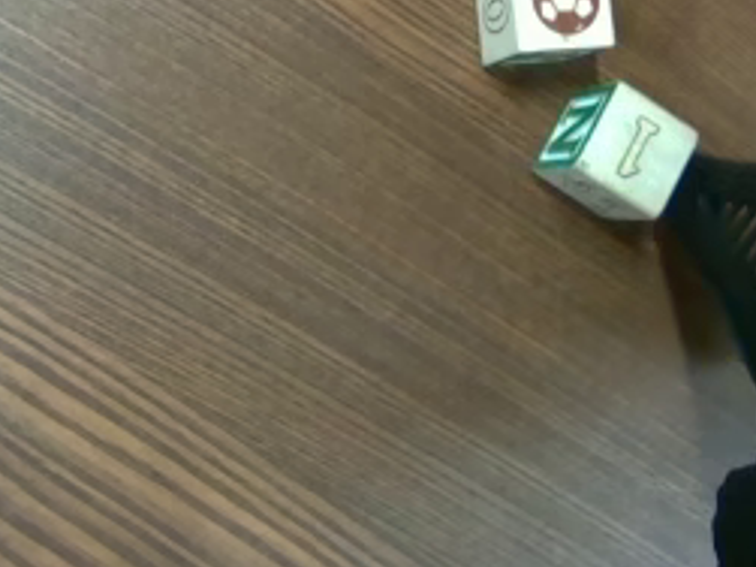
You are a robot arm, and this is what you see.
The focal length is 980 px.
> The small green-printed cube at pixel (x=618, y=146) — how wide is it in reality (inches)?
1.4 in, roughly.
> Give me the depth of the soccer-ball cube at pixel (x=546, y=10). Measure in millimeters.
Approximately 277 mm.
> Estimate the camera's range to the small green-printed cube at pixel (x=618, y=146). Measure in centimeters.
Roughly 27.9 cm.
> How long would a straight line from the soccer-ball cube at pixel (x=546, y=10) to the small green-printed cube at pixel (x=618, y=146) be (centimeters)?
The distance is about 4.4 cm.
